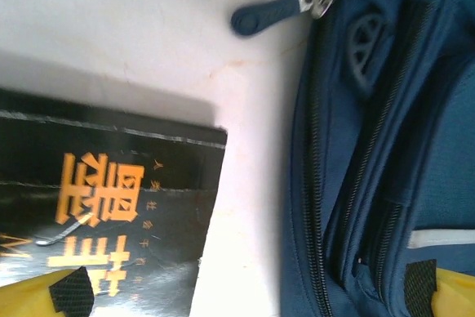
> Of the two upright gridlines in a rule-of-thirds overlay, which one, right or left, is more distant from the backpack located at 394,177?
1. left 2. right
1. left
> If the camera wanted to lean toward the backpack located at 394,177, which way would it lean, left or right?
1. left 2. right
2. right
